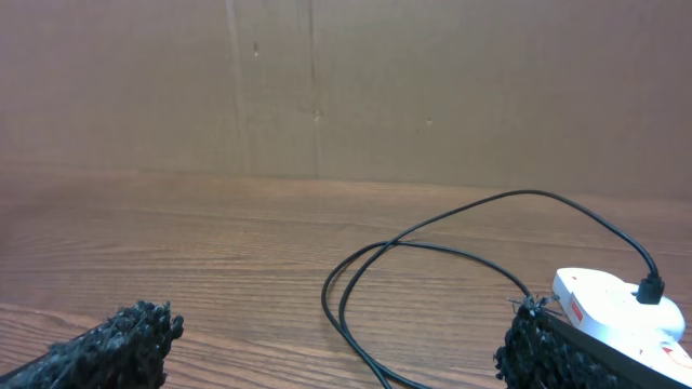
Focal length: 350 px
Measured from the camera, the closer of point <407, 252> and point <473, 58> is point <407, 252>.
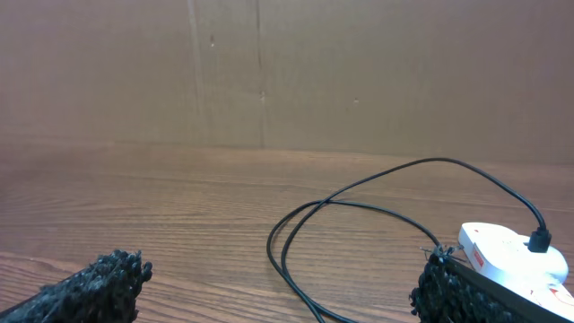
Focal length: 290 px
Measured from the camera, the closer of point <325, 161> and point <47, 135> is point <325, 161>.
